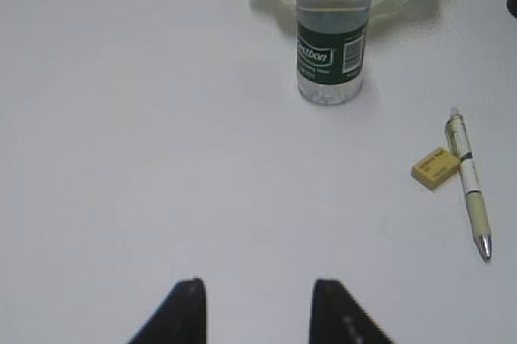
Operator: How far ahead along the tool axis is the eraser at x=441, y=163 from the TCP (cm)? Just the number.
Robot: 31.0
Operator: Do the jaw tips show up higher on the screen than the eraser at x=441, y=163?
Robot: no
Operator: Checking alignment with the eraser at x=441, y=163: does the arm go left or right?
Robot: right
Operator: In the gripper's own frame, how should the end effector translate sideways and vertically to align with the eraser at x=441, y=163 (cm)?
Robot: 14.7 to the right / 8.0 down
